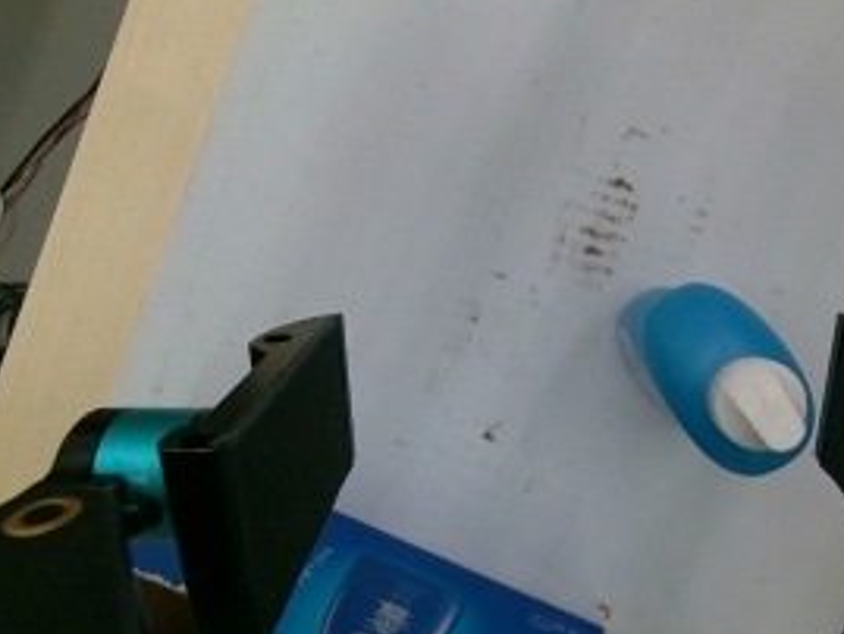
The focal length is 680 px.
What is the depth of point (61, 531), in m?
0.061
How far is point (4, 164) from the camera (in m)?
1.155
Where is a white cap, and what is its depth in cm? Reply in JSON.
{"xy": [760, 403], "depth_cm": 23.7}
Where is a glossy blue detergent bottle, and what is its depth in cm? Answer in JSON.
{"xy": [710, 359], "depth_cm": 26.0}
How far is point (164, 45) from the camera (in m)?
0.462
